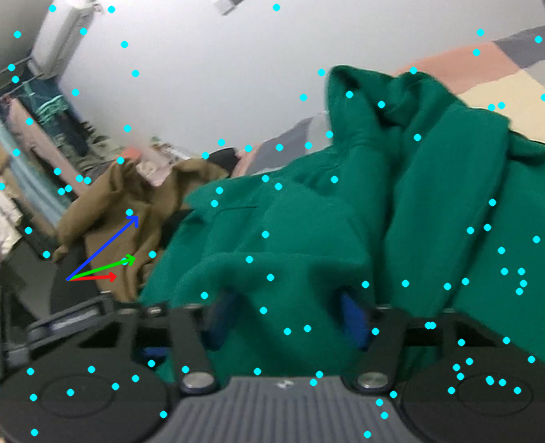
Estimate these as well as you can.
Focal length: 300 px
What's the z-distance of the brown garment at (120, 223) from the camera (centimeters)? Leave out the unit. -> 56.6
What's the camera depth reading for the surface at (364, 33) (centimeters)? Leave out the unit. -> 115.7
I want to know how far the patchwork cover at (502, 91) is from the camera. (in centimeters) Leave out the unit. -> 27.2
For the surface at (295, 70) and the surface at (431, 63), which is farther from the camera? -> surface at (295, 70)
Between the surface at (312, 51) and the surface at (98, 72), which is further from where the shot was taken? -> surface at (98, 72)
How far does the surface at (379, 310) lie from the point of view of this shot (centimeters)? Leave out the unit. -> 9.3
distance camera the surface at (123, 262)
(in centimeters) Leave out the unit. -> 52.5
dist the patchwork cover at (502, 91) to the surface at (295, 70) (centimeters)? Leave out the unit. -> 127.5
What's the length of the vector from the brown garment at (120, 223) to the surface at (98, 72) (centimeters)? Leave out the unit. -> 170.3
